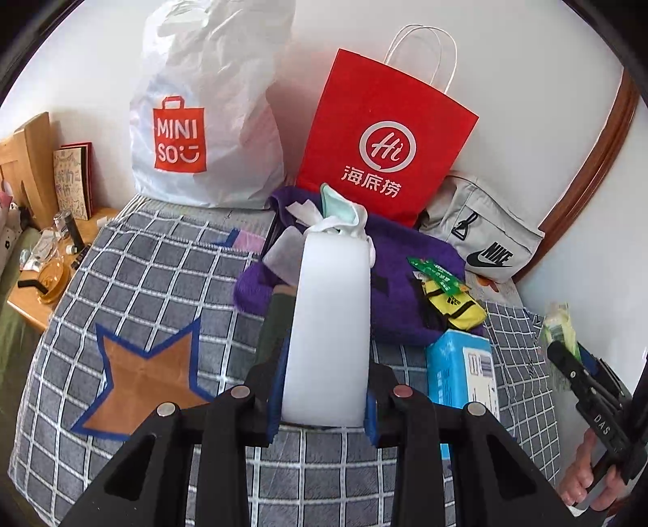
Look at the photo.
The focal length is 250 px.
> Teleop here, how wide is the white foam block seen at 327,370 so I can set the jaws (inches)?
1.2 in
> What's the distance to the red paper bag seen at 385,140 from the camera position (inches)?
12.1 in
